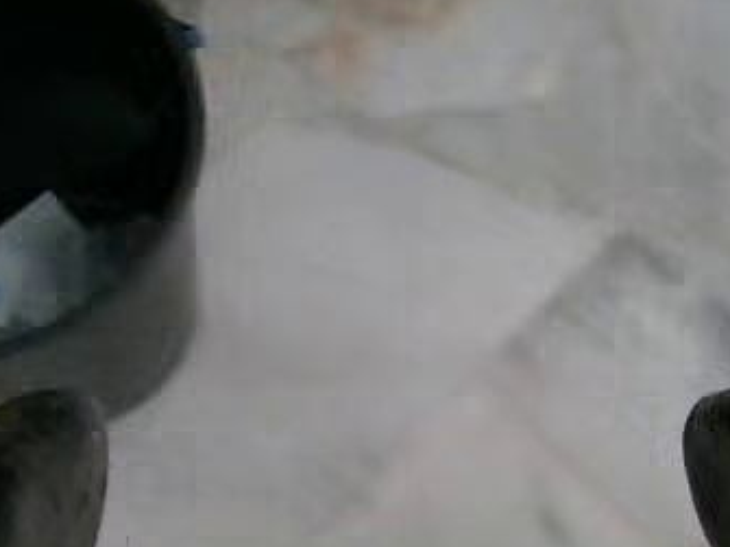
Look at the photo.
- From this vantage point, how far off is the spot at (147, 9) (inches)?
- 22.0 in.
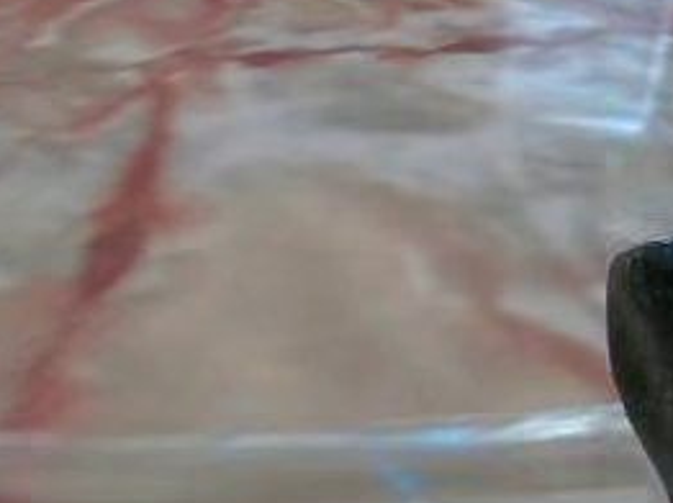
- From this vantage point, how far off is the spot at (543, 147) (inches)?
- 14.8 in.
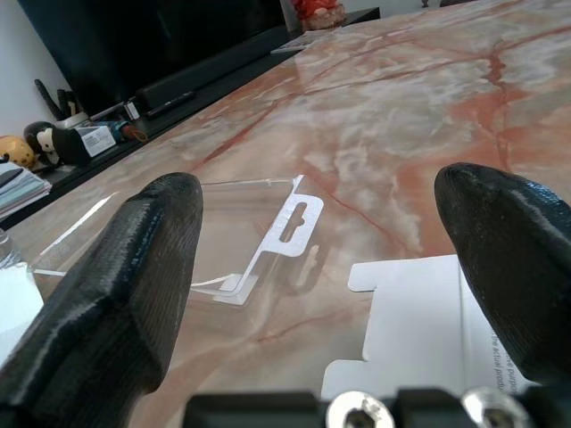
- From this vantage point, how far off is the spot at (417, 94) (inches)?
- 13.5 in.
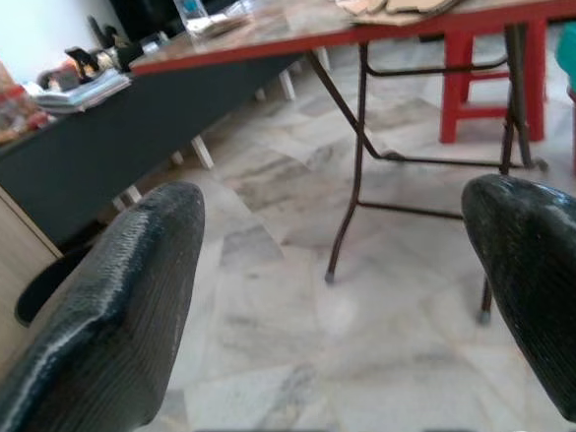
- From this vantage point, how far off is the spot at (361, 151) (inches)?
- 45.7 in.
